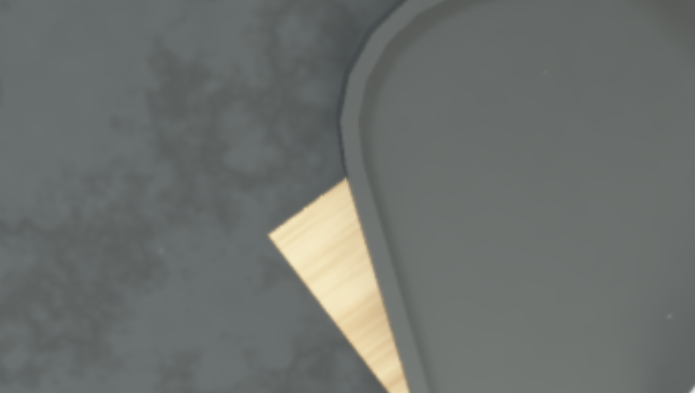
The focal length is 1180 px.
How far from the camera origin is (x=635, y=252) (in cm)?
41.0

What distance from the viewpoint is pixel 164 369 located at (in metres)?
0.40

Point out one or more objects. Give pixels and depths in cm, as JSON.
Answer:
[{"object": "tray", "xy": [653, 220], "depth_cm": 40.9}]

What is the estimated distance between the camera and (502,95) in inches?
15.39

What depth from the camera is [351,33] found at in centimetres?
38.3

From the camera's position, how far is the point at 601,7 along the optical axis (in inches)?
15.33

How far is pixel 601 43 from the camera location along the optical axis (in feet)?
1.29

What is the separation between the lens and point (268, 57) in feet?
1.25
